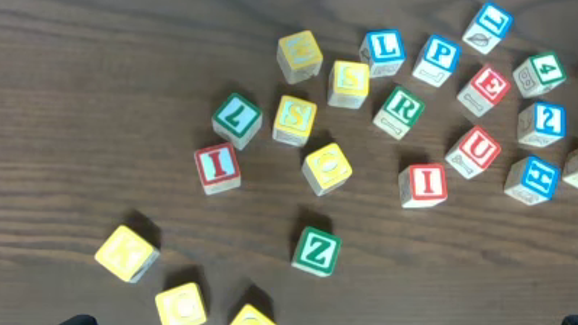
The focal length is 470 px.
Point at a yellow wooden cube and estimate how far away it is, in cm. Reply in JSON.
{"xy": [180, 306], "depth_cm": 33.6}
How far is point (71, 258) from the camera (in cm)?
36.0
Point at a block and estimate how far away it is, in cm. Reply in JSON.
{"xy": [128, 254], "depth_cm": 33.8}
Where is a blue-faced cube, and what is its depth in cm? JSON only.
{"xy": [441, 52], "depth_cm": 42.4}
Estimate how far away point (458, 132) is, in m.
0.441
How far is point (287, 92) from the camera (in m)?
0.423
